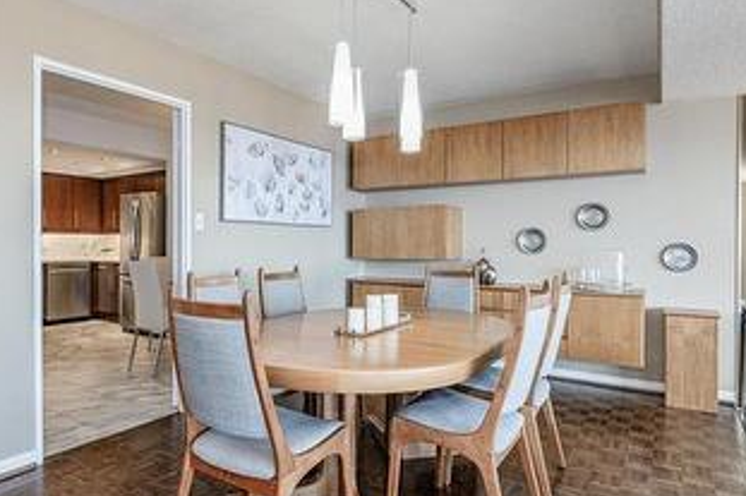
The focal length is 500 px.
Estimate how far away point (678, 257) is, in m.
3.789
